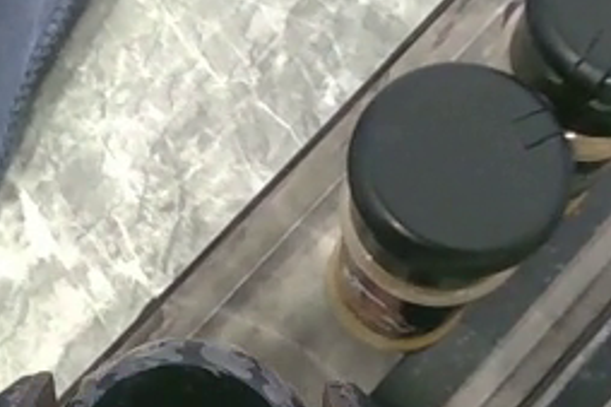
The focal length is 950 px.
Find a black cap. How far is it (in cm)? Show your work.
Position in the image: (460, 155)
Opposite edges: (460, 66), (460, 285)
Size in pixels = 285 − 66 = 219 px
Physical size ≈ 4.0 cm
Distance = focal length × physical size / size in pixels = 950 × 4.0 / 219 = 17.4 cm
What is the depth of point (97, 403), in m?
0.13
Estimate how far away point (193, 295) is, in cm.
27.9
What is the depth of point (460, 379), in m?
0.27
